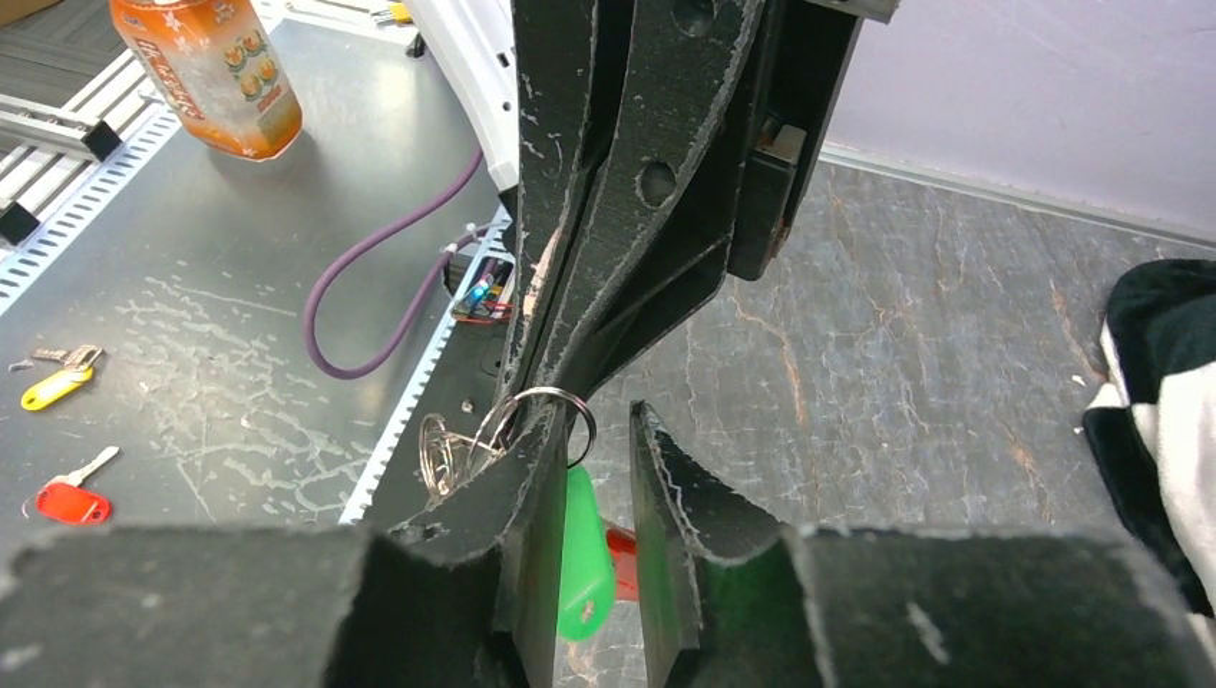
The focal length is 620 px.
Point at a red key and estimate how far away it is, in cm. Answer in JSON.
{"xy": [69, 505], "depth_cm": 41.6}
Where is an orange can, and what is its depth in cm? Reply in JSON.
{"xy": [195, 39], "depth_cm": 46.7}
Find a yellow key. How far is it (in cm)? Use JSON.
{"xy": [69, 379], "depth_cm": 46.1}
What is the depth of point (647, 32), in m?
0.11
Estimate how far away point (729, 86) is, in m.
0.11
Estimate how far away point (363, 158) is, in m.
0.59
